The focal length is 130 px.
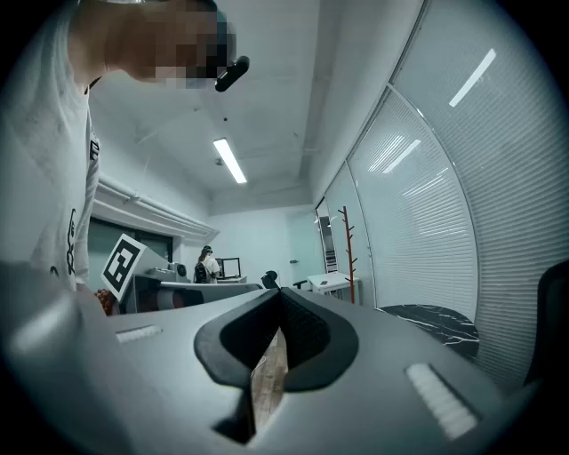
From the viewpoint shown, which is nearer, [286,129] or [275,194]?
[286,129]

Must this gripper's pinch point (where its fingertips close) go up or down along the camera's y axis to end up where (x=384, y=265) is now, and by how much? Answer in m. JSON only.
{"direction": "down", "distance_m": 0.371}

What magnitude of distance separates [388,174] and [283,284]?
3.300m

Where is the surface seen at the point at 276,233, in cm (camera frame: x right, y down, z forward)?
(-20.1, 22.6, 365.9)

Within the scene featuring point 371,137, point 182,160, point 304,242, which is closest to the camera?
point 371,137

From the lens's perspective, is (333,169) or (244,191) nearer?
(333,169)

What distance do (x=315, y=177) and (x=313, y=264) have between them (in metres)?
2.264

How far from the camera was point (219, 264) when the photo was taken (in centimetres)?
305.5

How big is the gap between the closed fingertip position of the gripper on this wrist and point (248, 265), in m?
3.708

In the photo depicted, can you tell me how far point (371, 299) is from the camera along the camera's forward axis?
1381 mm

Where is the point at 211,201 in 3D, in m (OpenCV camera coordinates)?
(-2.310, -0.763, 3.956)

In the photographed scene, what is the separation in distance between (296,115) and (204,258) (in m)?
3.450

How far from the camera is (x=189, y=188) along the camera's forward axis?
9.703 feet

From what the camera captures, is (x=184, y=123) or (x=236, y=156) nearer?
(x=184, y=123)

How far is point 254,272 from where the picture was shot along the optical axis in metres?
3.491

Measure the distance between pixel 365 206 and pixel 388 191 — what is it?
1.296 feet

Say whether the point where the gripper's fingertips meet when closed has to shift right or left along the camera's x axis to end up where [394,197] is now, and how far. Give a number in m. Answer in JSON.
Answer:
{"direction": "right", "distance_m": 1.007}

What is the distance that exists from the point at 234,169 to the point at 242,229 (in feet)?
6.086

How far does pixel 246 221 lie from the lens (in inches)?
148.36

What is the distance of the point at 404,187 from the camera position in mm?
868

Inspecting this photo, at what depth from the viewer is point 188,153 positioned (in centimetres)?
228.0

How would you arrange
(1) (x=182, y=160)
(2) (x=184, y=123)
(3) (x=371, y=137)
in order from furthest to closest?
1. (1) (x=182, y=160)
2. (2) (x=184, y=123)
3. (3) (x=371, y=137)

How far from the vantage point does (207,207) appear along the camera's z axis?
378.9 cm

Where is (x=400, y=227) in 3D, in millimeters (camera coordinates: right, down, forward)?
(1031, 17, 958)

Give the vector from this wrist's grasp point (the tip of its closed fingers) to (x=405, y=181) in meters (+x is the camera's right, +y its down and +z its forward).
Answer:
(1.003, -0.406, 0.730)

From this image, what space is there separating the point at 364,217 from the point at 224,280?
10.374ft

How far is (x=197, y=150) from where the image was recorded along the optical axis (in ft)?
7.535
